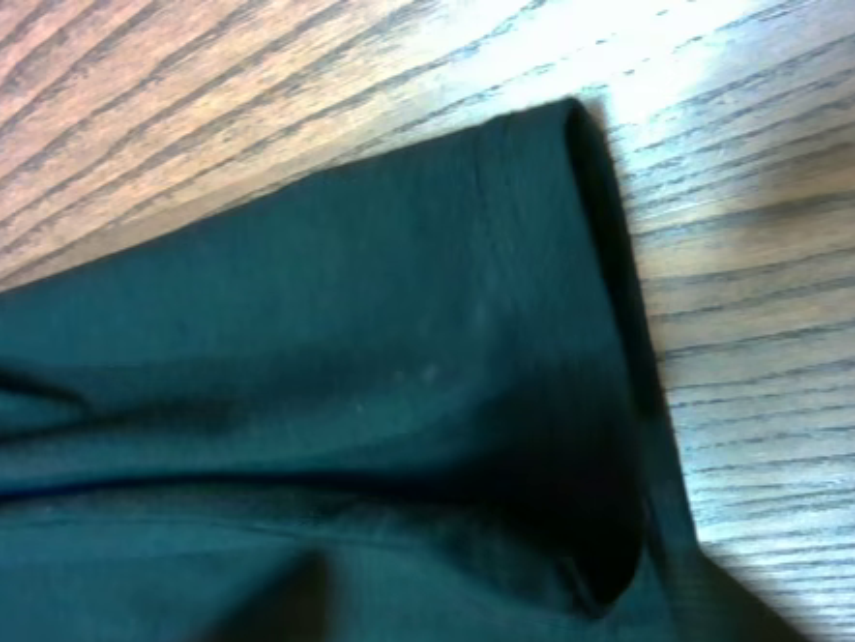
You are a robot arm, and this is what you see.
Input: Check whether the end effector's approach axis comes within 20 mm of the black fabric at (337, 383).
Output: no
